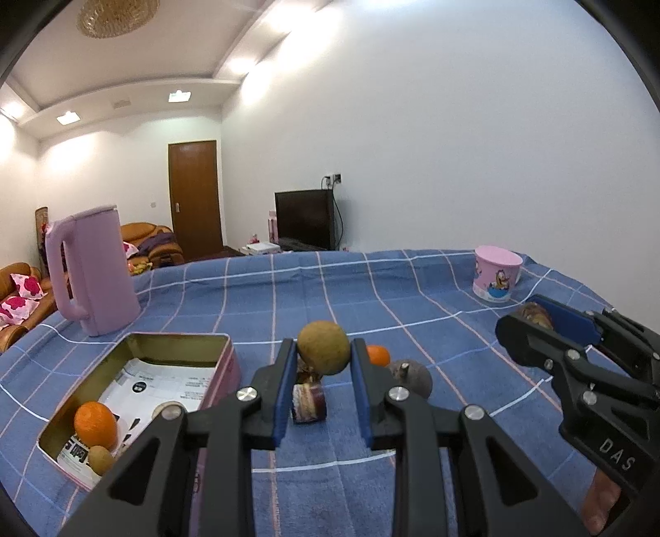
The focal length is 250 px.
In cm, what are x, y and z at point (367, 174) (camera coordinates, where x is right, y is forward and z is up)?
(28.1, 147.6, 68.1)

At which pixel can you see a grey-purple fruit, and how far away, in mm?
(413,378), 185 mm

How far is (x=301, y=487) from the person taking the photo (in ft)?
0.43

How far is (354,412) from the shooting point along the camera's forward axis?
0.20 metres

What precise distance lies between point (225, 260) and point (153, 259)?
9.488 ft

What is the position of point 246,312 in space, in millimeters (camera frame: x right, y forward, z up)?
(-123, 392, -49)

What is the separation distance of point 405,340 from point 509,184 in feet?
3.24

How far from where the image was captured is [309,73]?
1592 mm

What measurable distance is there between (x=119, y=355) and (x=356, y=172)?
162.3 cm

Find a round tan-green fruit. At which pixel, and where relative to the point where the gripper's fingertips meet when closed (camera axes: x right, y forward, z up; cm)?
[324,347], offset (0.1, -2.1, 0.6)

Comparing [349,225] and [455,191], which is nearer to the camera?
[455,191]

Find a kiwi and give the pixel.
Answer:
(101, 459)

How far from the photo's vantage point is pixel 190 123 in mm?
3262

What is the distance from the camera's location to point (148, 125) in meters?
2.81

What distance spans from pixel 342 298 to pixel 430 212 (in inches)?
39.68

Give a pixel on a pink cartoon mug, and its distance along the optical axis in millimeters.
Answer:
(497,275), 371 millimeters

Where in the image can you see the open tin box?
(225, 343)

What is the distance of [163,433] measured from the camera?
0.05 m

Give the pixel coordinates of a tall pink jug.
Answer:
(97, 271)

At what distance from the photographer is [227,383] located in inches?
8.03

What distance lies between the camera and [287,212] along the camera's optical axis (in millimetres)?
2063

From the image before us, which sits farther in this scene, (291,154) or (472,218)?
(291,154)

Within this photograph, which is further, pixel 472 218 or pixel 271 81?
pixel 271 81
